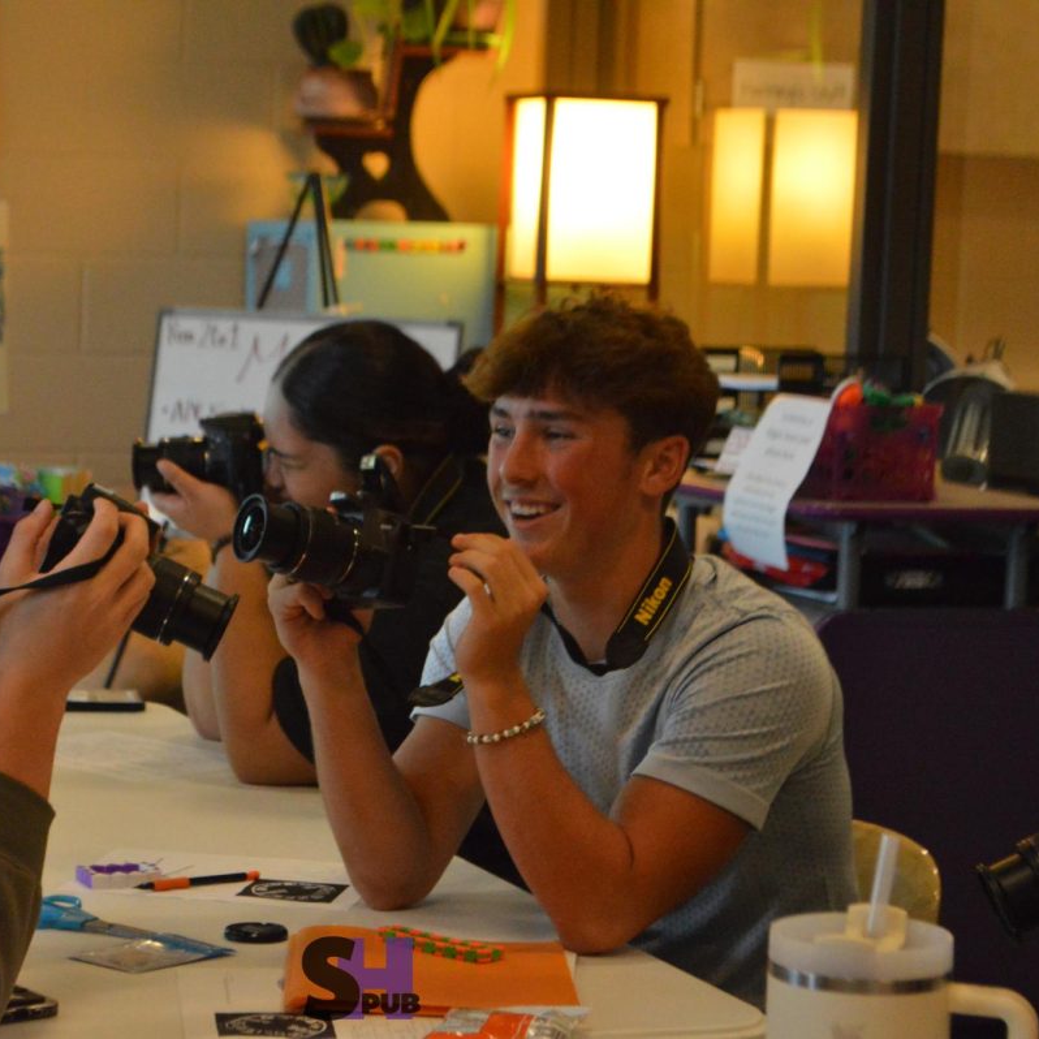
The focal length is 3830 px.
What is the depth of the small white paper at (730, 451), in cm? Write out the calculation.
Opposite edges: (744, 426), (720, 476)
Physical span across the view ≈ 8.8 cm
Span in the image = √((744 - 720)² + (476 - 426)²) = 55 px
Distance = focal length · physical span / span in the image = 3830 · 8.8 / 55 = 612.8 cm
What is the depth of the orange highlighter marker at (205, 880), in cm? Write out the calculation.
Opposite edges: (135, 887), (261, 874)
Physical span across the view ≈ 11.9 cm
Span in the image = √((261 - 135)² + (887 - 874)²) = 127 px
Distance = focal length · physical span / span in the image = 3830 · 11.9 / 127 = 358.9 cm
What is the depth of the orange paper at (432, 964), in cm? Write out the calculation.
Opposite edges: (283, 970), (572, 970)
Physical span across the view ≈ 22.6 cm
Span in the image = 572 - 283 = 289 px
Distance = focal length · physical span / span in the image = 3830 · 22.6 / 289 = 299.5 cm
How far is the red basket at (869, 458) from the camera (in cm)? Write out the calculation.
Opposite edges: (797, 491), (935, 491)
Physical span across the view ≈ 20.0 cm
Span in the image = 935 - 797 = 138 px
Distance = focal length · physical span / span in the image = 3830 · 20.0 / 138 = 555.1 cm
